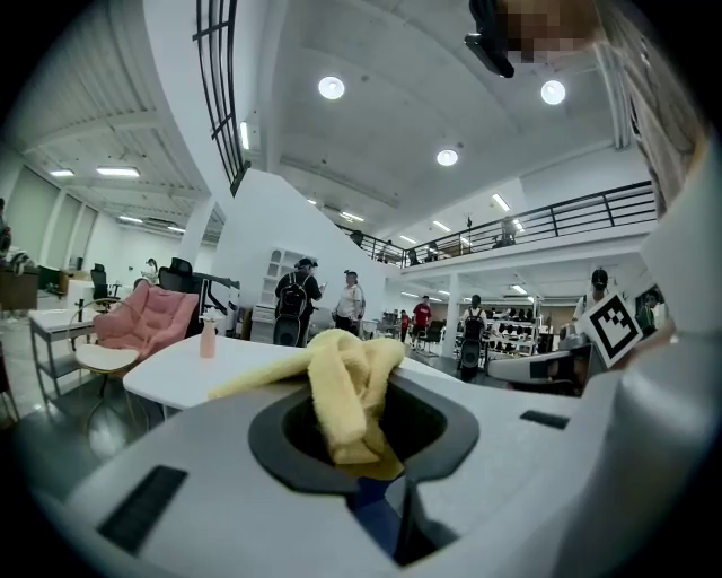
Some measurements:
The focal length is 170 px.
**I'd like the distance from the camera to pixel (203, 299). Use centimetres. A rough figure will do.**
167 centimeters.

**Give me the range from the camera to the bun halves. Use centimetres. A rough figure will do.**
Not in frame.

**Please tell me the depth of the small pink bottle as seen from the camera. Use centimetres. A rough figure will do.**
46 centimeters.

